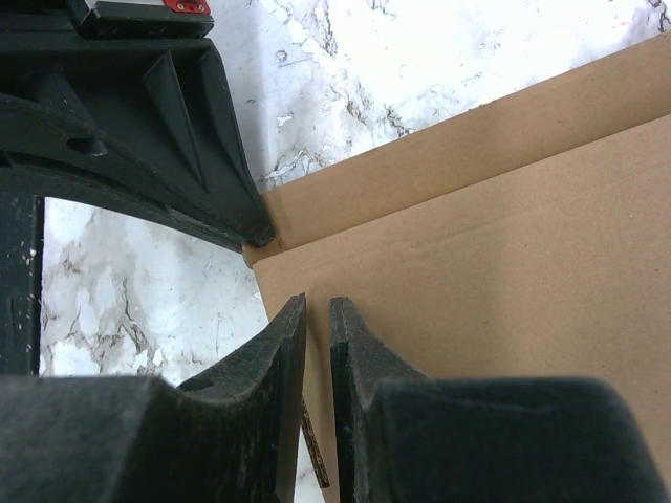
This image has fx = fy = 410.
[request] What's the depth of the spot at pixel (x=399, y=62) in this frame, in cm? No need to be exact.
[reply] About 18 centimetres.
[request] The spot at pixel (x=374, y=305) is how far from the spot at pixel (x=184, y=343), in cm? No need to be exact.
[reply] They're about 12 centimetres apart.
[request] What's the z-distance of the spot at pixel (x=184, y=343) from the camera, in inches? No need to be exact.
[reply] 8 inches, roughly.
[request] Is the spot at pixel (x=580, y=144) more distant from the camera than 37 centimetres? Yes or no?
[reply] no
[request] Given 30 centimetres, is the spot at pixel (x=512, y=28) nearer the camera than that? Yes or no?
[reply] yes
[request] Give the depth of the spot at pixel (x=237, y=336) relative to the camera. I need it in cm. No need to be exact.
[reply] Looks like 20 centimetres.
